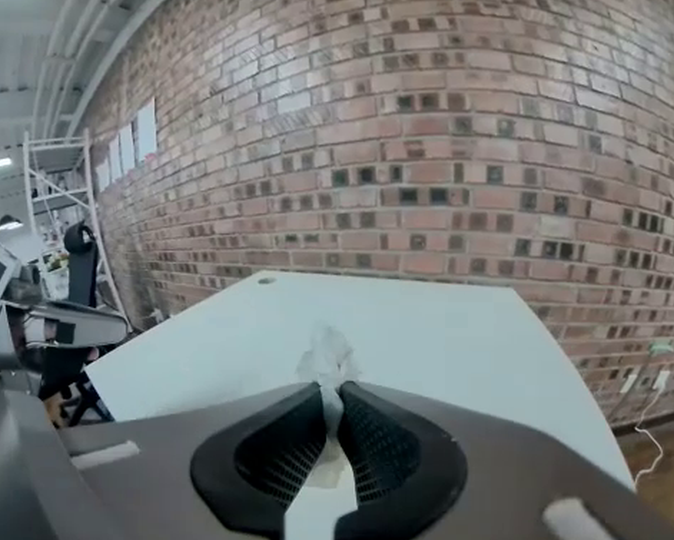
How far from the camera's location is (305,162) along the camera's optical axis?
1.984 ft

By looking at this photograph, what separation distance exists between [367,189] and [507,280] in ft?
1.519

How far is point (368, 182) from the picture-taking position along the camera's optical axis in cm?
56.4

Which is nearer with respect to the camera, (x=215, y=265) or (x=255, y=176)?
(x=255, y=176)

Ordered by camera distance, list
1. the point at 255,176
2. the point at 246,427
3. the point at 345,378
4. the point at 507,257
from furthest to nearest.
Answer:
the point at 255,176 → the point at 507,257 → the point at 345,378 → the point at 246,427

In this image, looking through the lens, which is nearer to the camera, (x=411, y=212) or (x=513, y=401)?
(x=513, y=401)

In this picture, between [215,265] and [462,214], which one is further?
[215,265]

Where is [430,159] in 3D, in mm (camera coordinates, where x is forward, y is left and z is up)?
(493, -237, 281)

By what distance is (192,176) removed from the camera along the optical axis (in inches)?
30.44

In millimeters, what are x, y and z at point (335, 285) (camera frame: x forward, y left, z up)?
(587, 4, -43)

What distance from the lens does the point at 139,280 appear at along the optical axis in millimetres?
1243

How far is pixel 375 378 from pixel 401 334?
0.375 feet

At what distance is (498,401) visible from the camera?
0.662 feet

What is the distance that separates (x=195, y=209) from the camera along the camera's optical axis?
0.821m

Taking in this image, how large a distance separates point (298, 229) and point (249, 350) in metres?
0.438

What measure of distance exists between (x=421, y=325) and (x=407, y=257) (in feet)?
0.850

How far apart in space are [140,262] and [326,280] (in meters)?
1.407

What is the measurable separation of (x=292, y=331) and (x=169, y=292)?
1180 mm

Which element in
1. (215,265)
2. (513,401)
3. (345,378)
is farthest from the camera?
(215,265)

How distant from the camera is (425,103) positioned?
44.8 cm

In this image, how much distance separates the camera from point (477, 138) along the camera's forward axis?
43.4 centimetres

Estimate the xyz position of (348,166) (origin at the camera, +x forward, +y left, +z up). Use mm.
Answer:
(568, -33, 287)

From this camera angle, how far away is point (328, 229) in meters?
0.647
